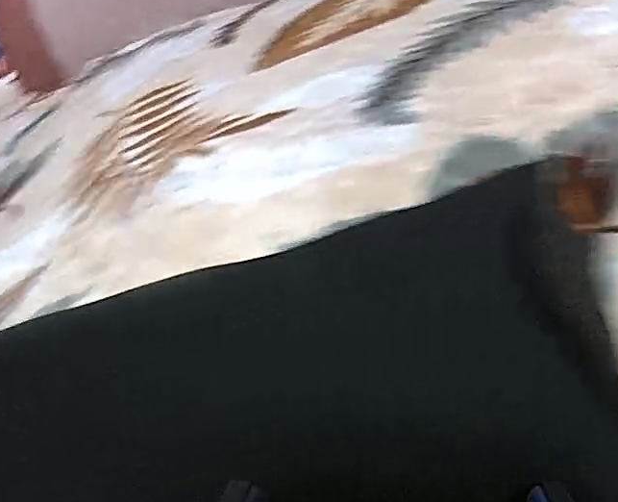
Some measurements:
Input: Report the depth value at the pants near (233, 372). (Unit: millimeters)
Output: Approx. 169 mm.
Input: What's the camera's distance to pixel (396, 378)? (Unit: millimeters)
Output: Approx. 148 mm.
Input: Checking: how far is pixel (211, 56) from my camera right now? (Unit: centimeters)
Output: Approx. 44.4 cm.
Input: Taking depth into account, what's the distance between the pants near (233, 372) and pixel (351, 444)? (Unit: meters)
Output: Approx. 0.046 m.
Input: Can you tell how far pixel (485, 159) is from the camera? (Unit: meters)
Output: Approx. 0.230 m.
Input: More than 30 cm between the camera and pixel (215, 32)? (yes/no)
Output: Yes.
